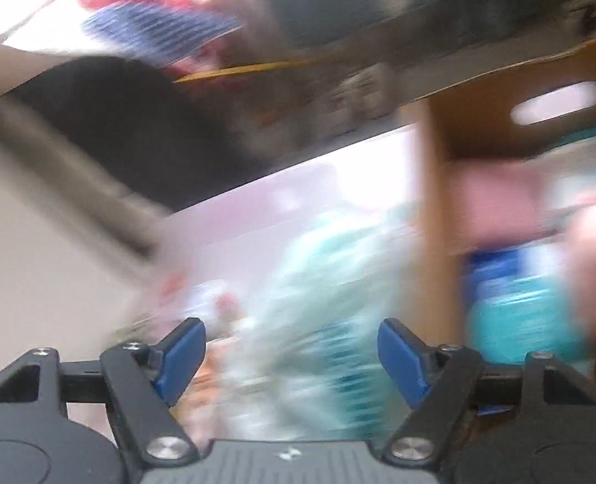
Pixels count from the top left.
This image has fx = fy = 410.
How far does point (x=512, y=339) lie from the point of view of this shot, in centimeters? From where the picture was taken, point (x=512, y=339) is about 26.3cm away.
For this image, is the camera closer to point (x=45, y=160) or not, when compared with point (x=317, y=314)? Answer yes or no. No.
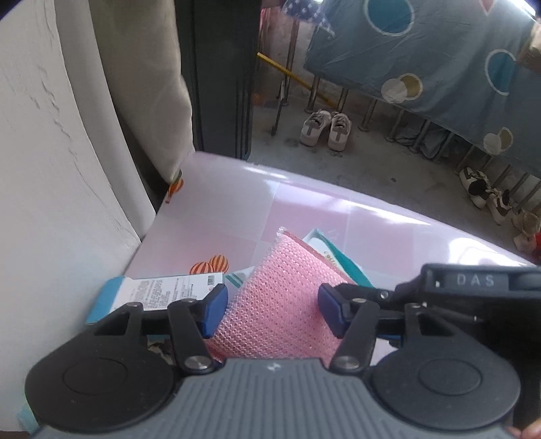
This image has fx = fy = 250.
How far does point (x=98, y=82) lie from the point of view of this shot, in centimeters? From where the picture was taken, point (x=98, y=82) is about 13.4cm away.
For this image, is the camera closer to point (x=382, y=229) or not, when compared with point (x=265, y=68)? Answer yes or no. Yes.
